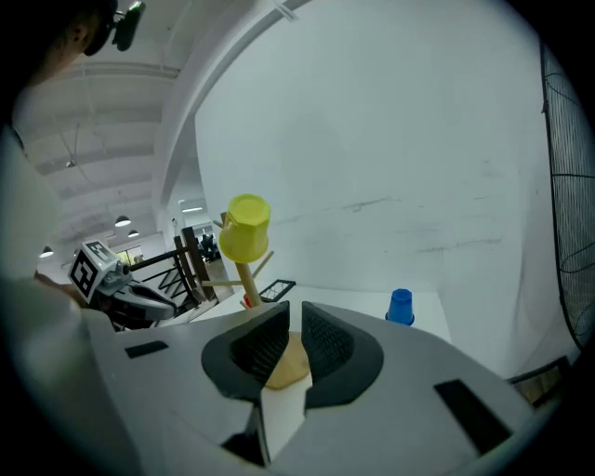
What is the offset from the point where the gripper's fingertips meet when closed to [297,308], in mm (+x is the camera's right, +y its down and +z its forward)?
(8, 197, 345)

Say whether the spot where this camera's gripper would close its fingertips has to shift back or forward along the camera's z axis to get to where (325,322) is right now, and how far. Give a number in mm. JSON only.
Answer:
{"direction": "back", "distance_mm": 29}

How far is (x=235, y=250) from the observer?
0.167 meters

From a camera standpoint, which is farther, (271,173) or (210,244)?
(210,244)

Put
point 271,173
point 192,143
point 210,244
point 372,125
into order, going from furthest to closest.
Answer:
point 210,244
point 192,143
point 271,173
point 372,125

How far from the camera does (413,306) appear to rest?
0.292 metres

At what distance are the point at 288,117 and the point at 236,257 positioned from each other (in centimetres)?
52.4

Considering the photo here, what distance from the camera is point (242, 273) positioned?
0.742ft

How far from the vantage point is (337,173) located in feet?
1.288

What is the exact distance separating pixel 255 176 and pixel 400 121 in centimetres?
56.5

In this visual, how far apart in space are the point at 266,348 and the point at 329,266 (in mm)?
440

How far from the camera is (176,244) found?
2559mm

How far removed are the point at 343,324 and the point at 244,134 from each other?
30.47 inches

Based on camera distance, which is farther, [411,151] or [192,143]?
[192,143]

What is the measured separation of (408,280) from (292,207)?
457mm

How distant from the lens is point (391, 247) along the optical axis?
356 mm

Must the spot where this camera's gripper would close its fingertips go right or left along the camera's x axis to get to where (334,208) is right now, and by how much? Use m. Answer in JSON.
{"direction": "right", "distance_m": 0.125}

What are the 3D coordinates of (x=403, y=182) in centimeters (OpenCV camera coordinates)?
(27.4, -13.7, 29.9)

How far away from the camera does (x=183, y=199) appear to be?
11.583ft

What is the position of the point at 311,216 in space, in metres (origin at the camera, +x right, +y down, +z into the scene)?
(0.052, -0.068, 0.481)

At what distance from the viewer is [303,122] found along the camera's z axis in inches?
15.77

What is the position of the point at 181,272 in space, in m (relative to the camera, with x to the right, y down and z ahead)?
(-1.650, 0.535, 1.653)

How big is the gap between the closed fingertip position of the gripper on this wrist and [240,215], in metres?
0.095

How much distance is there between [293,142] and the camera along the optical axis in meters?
0.444

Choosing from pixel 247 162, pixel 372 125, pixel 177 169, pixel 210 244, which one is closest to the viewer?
pixel 372 125

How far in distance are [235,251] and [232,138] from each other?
0.741 m

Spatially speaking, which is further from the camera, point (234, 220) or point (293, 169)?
point (293, 169)
